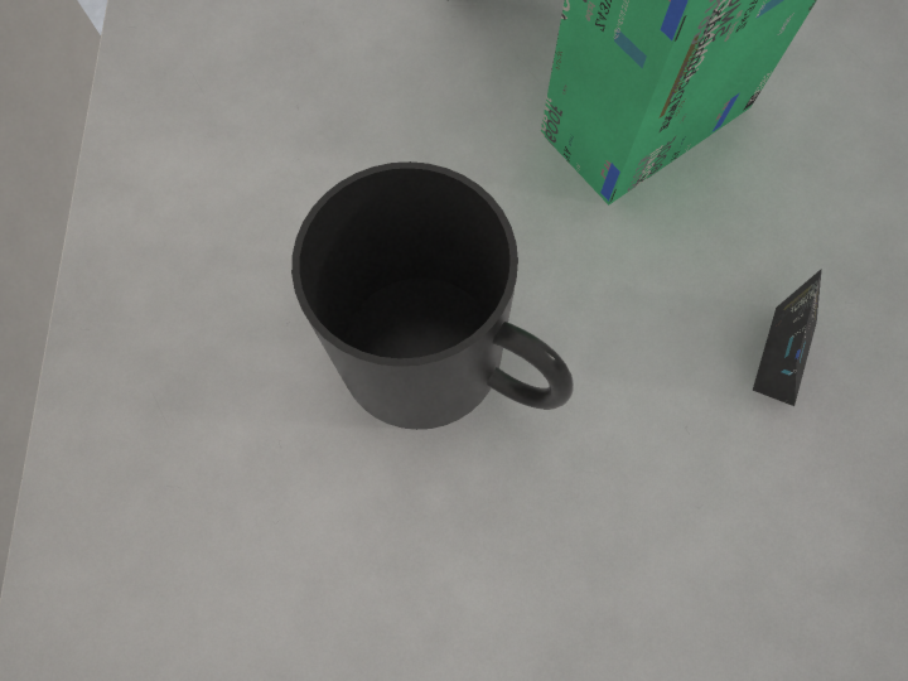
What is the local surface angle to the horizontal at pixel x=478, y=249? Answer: Roughly 90 deg
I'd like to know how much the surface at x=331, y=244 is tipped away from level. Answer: Roughly 90 deg
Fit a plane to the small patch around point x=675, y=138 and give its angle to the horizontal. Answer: Roughly 90 deg
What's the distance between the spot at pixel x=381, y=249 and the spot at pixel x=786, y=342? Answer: Roughly 201 mm
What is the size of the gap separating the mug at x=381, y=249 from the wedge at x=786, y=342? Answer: Roughly 105 mm
